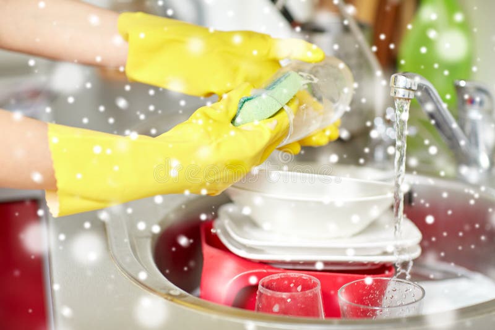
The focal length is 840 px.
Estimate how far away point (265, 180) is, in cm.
93.1
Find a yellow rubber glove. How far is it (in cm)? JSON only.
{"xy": [159, 157], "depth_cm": 79.8}
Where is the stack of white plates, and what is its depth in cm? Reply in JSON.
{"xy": [316, 248], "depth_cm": 89.7}
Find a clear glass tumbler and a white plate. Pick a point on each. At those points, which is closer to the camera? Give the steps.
Clear glass tumbler: at (380, 298), depth: about 80.8 cm
White plate: at (307, 253), depth: about 89.5 cm
Comparison: 80.8 < 89.5
Closer to the camera: clear glass tumbler
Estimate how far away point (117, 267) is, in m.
0.851
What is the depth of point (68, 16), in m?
1.031
